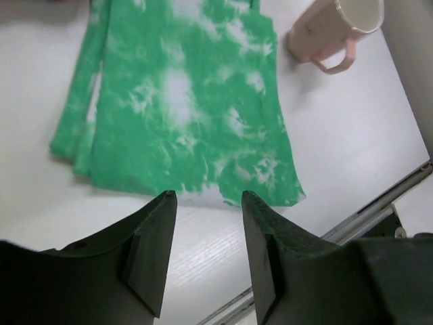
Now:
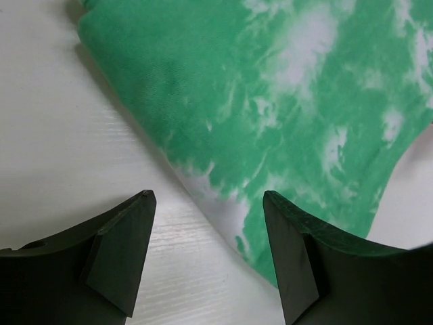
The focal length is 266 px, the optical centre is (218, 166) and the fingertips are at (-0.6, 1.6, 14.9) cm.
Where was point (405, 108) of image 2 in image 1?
[255, 66]
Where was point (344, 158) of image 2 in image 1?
[244, 120]
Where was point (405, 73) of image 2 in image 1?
[239, 52]
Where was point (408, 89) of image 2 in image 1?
[248, 56]
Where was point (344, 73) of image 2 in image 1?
[207, 85]
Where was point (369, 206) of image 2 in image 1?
[279, 130]
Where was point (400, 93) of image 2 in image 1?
[245, 63]
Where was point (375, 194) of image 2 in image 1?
[278, 121]
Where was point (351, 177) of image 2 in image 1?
[257, 125]
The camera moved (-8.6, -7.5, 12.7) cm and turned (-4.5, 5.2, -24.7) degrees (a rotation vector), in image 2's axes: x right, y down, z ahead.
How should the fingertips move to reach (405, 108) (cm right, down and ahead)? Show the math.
In image 1: (255, 66)
Lens distortion: small
With the camera's turn undone = (255, 66) rotated by (4.5, -5.2, 24.7) degrees = (275, 64)
Disparity in x = 275 − 405 = -130 px
Pixels from centre = 275 − 218 = 57 px
Depth = (focal length × move right − pixels from centre × move ahead) ÷ disparity = (266 × (-8.6) − 57 × 12.7) ÷ (-130) = (-2287.6 − 723.9) ÷ (-130) = -3011.5 ÷ (-130) = 23.2 cm
Right of the camera ≈ 16.6 cm
Down from the camera ≈ -5.1 cm
Offset = (right, down, depth) − fingertips = (16.6, -5.1, 23.2) − (-0.6, 1.6, 14.9) = (17.2, -6.7, 8.3) cm
If I closed now, would that point be between the fingertips? no
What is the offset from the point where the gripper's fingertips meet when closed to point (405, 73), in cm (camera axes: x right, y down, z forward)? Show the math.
In image 1: (239, 52)
Lens distortion: small
With the camera's turn undone = (239, 52) rotated by (4.5, -5.2, 24.7) degrees = (267, 43)
Disparity in x = 267 − 405 = -138 px
Pixels from centre = 267 − 218 = 49 px
Depth = (focal length × move right − pixels from centre × move ahead) ÷ disparity = (266 × (-8.6) − 49 × 12.7) ÷ (-138) = (-2287.6 − 622.3) ÷ (-138) = -2909.9 ÷ (-138) = 21.1 cm
Right of the camera ≈ 15.1 cm
Down from the camera ≈ -7.5 cm
Offset = (right, down, depth) − fingertips = (15.1, -7.5, 21.1) − (-0.6, 1.6, 14.9) = (15.7, -9.1, 6.2) cm
If I closed now, would that point be between the fingertips? no
